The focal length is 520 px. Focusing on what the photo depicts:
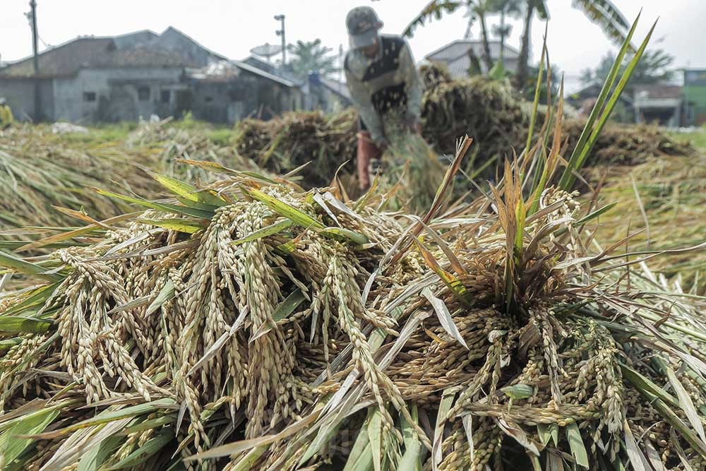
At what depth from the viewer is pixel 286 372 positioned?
98 cm

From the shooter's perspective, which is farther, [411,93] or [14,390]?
[411,93]

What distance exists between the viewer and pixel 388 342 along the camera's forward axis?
1037 mm

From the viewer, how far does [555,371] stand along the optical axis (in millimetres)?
958

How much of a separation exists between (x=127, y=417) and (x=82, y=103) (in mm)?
30994

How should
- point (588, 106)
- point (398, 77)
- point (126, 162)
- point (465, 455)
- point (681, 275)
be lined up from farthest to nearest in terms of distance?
point (588, 106), point (398, 77), point (126, 162), point (681, 275), point (465, 455)

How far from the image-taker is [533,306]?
1.08m

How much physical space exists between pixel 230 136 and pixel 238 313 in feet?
19.3

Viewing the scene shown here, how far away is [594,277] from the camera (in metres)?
1.33

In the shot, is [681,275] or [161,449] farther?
[681,275]

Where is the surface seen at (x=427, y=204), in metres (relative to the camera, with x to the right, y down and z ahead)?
(0.63, -0.26, 4.38)

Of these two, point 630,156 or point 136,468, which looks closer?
point 136,468

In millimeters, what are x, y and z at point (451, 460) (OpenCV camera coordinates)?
(160, 366, 843)

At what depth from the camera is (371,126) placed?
192 inches

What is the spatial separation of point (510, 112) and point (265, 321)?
5.86 metres

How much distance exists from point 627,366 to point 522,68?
1414 cm

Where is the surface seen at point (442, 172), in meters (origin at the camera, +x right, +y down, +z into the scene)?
(0.82, -0.58, 4.75)

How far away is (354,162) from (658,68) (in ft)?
173

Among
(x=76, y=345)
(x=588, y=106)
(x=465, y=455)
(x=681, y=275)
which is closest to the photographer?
(x=465, y=455)

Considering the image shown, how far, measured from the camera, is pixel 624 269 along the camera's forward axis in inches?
63.9

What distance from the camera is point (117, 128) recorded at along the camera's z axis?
12094mm

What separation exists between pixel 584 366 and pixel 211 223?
794 mm

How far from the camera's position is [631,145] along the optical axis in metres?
5.52
